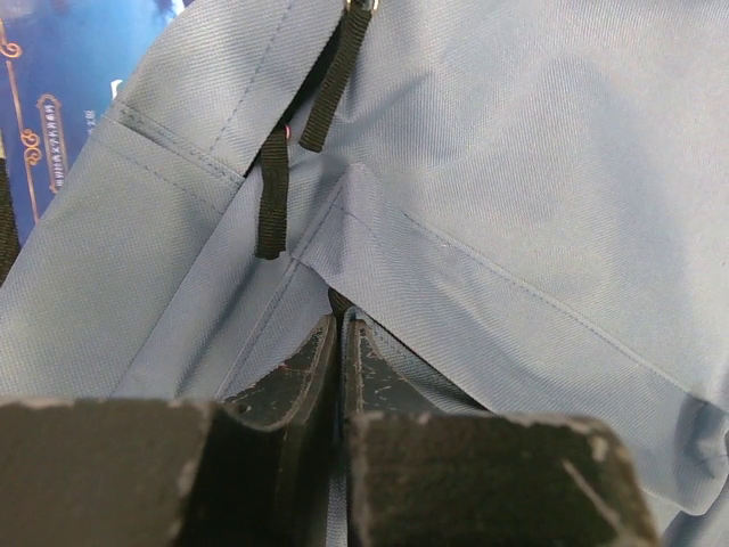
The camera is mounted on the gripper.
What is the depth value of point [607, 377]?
20.7 cm
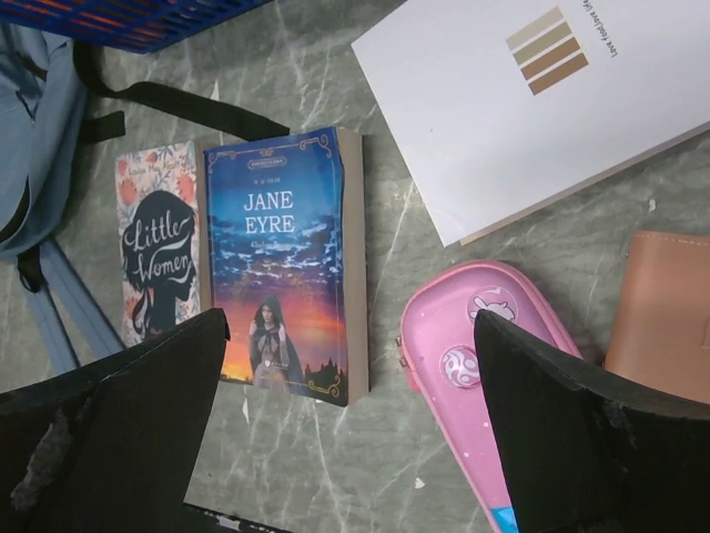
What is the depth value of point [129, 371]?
9.1 cm
